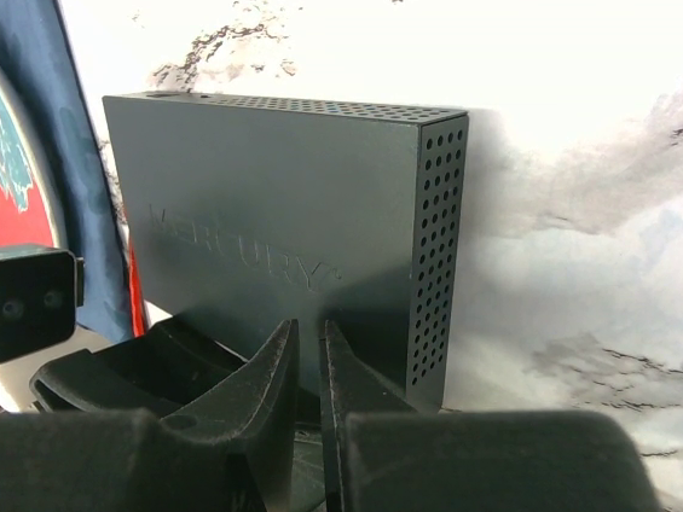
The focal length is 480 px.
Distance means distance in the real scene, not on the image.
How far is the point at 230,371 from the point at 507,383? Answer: ~11.1 cm.
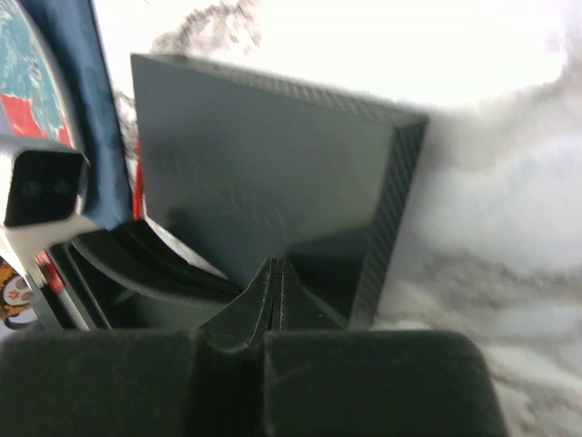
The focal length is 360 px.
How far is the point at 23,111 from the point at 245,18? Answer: ~37.7 cm.
